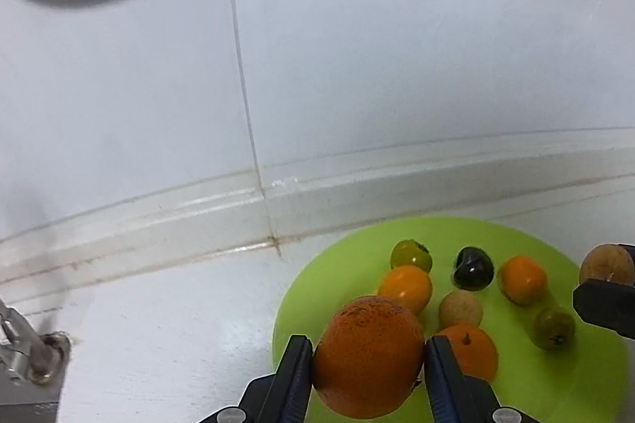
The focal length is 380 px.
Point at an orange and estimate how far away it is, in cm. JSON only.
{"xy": [370, 349], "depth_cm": 10.4}
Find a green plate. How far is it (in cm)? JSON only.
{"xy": [575, 389], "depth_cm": 18.7}
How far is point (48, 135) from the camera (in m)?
0.210
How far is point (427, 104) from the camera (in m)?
0.302
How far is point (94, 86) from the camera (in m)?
0.206
